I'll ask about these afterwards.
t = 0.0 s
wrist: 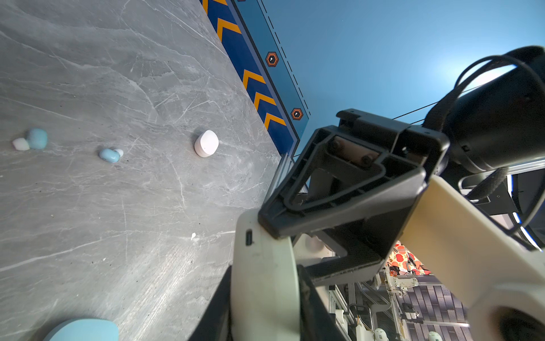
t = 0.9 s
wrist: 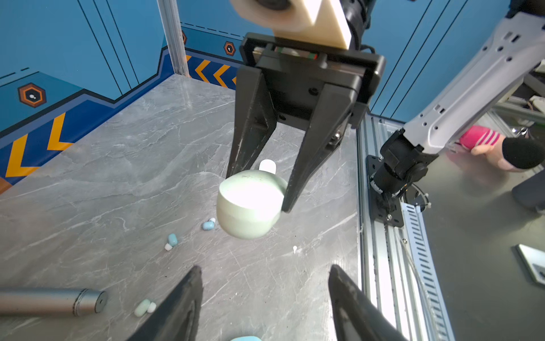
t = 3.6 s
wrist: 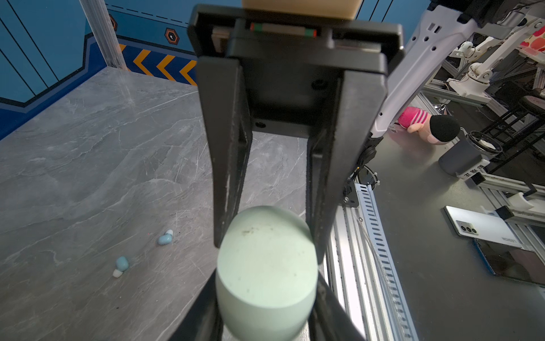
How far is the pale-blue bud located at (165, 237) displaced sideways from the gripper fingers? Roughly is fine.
17 cm to the left
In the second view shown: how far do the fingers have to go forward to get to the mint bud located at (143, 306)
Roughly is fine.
11 cm
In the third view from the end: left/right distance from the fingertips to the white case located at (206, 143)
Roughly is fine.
12 cm to the left
